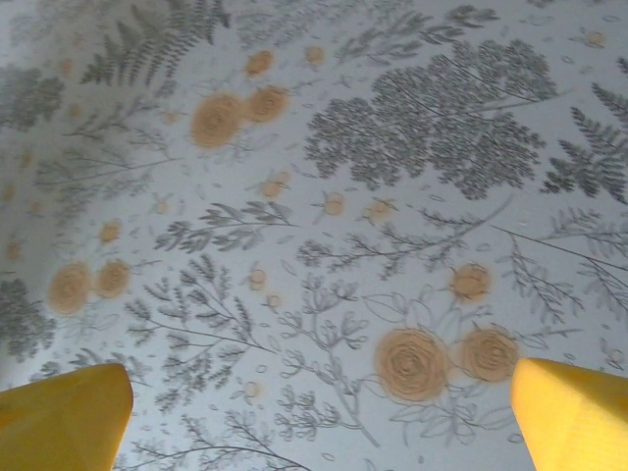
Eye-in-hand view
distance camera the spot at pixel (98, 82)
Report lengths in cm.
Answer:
34.4
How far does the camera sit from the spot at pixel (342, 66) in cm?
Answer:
27.1
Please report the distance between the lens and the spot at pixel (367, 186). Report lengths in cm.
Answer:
24.3
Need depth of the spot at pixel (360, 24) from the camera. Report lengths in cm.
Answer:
27.5
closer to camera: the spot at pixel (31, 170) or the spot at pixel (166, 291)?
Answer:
spot at pixel (166, 291)
